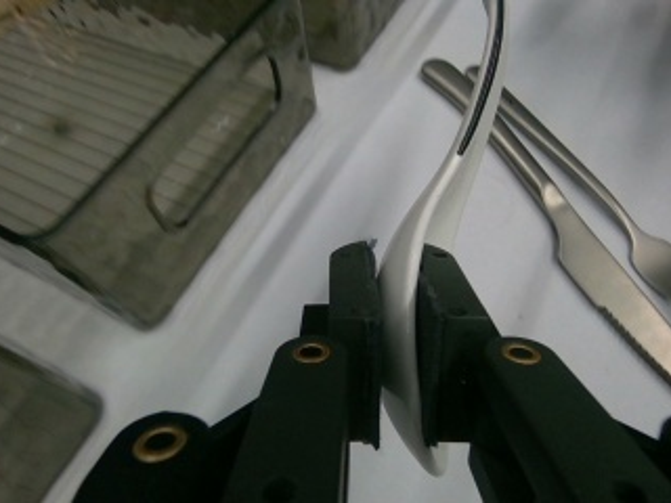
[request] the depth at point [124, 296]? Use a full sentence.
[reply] Point [124, 296] appears at a camera distance of 17.3 cm.
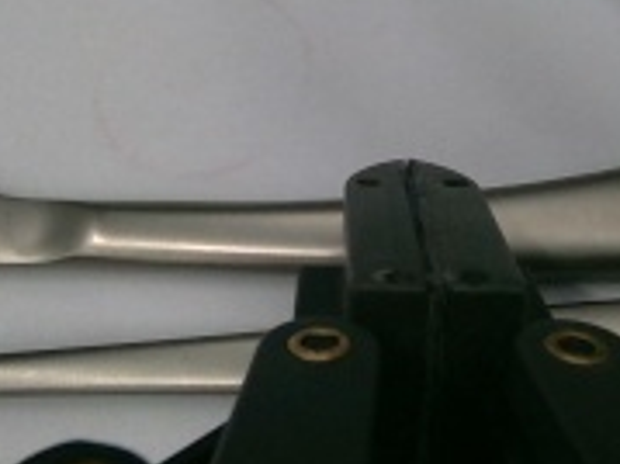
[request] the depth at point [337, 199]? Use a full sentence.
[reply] Point [337, 199] appears at a camera distance of 12.0 cm.
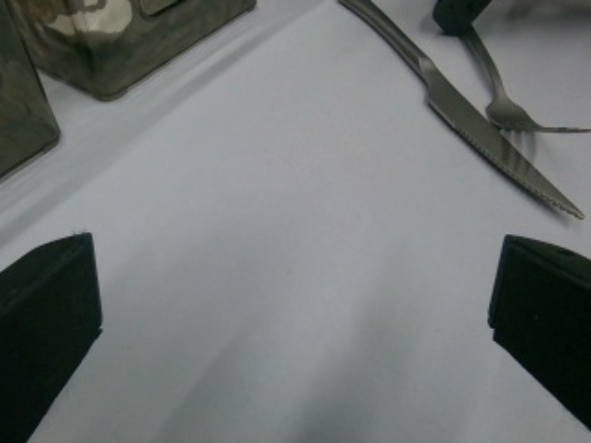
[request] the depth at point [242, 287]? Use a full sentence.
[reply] Point [242, 287] appears at a camera distance of 15.3 cm.
